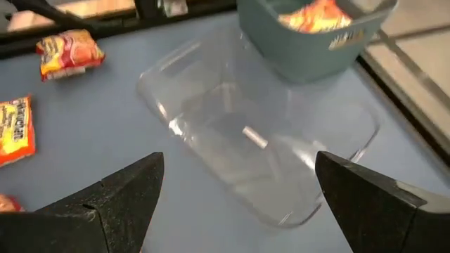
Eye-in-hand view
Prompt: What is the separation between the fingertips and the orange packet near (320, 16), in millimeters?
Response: about 362 millimeters

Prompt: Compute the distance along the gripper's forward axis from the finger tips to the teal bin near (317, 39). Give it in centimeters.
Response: about 23.6 centimeters

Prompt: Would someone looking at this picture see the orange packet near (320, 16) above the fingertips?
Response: yes

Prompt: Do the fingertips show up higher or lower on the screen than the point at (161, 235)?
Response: higher

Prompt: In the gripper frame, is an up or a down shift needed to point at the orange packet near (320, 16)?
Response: up

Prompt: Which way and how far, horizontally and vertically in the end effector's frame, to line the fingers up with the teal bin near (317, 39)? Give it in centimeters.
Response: right 11.7 centimeters and up 5.7 centimeters

